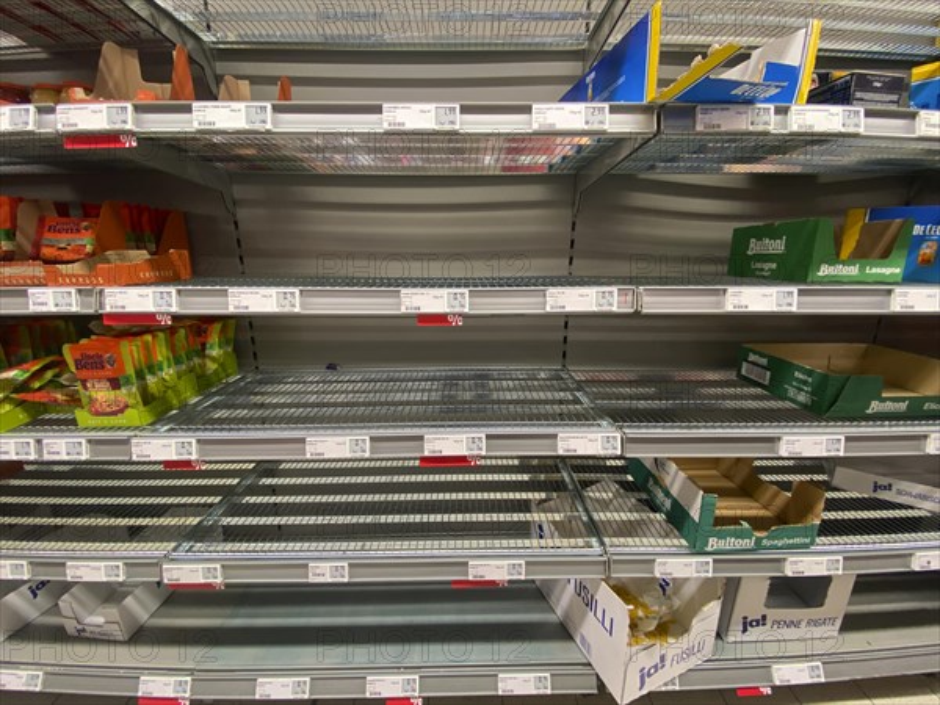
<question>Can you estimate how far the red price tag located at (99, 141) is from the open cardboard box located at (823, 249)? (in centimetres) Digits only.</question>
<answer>124.4</answer>
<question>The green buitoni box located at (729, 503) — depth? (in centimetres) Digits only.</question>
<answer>117.8</answer>
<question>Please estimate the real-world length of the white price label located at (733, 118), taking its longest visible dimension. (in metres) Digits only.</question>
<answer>0.120</answer>
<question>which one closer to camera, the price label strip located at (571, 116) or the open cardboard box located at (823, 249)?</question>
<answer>price label strip</answer>
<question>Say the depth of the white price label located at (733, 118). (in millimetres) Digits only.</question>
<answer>891</answer>
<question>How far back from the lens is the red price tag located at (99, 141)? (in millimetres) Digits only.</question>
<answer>915</answer>
